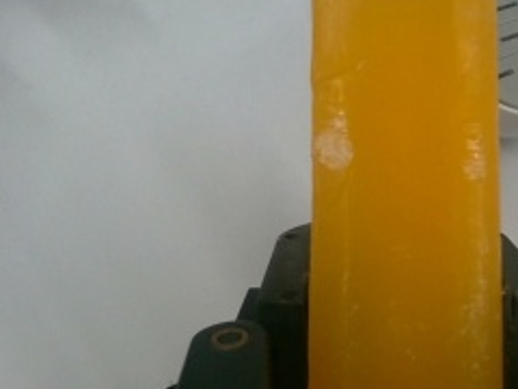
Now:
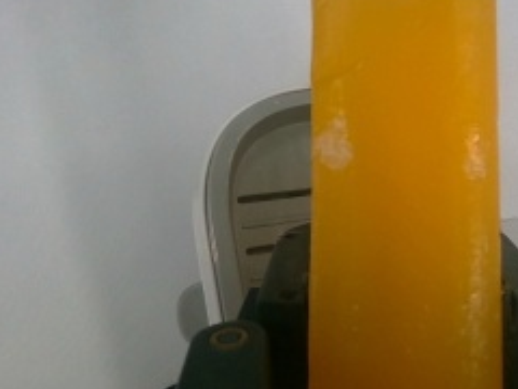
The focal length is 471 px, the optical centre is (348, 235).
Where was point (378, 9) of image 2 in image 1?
moved
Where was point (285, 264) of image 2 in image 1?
on the gripper
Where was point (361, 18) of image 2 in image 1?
moved
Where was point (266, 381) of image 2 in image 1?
on the gripper
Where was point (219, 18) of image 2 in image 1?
out of view
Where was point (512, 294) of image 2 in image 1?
on the gripper
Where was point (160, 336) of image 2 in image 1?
hidden
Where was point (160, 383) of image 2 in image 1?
hidden
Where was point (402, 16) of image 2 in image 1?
moved
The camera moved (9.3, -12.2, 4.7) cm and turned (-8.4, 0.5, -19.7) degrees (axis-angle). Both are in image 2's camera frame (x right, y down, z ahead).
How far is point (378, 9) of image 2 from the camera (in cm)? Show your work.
Same point in image 1: it moved, so can't triangulate
Depth ≈ 6.9 cm
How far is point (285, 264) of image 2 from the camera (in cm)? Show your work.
Same point in image 1: it moves with the camera, so can't triangulate
Depth ≈ 9.2 cm
